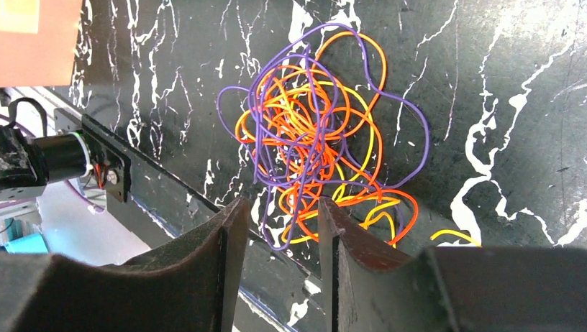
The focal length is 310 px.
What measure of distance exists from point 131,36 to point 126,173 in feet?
0.554

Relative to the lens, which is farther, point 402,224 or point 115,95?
point 115,95

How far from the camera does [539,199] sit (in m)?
0.159

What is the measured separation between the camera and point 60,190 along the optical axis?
1.867 feet

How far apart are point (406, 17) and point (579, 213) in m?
0.135

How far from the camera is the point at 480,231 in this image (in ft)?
0.586

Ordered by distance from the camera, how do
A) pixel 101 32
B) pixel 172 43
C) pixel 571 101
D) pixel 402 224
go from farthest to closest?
pixel 101 32 > pixel 172 43 > pixel 402 224 > pixel 571 101

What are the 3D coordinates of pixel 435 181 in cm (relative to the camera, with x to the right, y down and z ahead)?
(8.6, 0.9, 18.7)

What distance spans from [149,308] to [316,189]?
186mm

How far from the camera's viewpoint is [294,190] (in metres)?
0.238

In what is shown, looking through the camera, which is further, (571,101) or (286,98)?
(286,98)

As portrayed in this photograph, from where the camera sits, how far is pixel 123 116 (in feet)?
1.235

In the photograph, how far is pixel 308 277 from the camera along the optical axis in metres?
0.267

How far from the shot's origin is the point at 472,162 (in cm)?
17.3

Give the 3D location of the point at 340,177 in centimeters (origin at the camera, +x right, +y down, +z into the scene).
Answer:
(3.4, 0.8, 22.3)

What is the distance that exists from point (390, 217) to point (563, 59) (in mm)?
121

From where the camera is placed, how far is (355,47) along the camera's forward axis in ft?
0.643

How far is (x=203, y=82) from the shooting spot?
282 millimetres

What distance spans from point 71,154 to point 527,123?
48.4 cm

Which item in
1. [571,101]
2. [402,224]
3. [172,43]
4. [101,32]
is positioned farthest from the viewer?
[101,32]

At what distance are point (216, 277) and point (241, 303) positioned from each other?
26.1 centimetres

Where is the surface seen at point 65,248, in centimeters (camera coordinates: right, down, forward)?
(-45.9, 16.6, 62.7)
